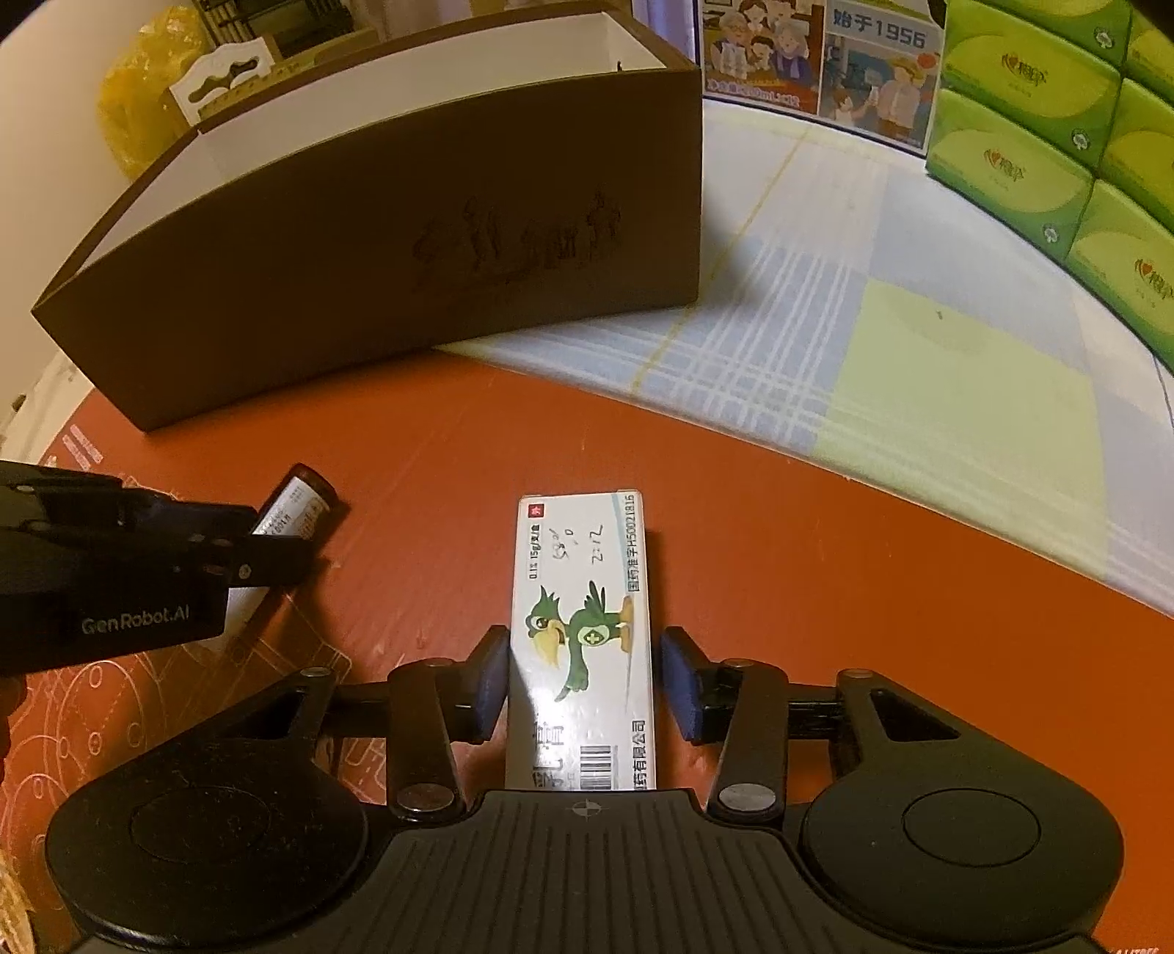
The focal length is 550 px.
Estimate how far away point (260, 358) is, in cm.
23.3
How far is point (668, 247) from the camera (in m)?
0.22
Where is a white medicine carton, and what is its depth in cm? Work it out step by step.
Position in the image: (580, 634)
Endpoints: (511, 643), (649, 639)
Size in pixels = √((649 − 511)² + (643 − 639)²) = 138 px
Actual size ≈ 3.4 cm
Depth = focal length × actual size ÷ size in pixels = 550 × 3.4 ÷ 138 = 13.6 cm
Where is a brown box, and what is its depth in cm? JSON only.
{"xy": [475, 177], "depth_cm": 17.5}
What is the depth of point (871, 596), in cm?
16.9
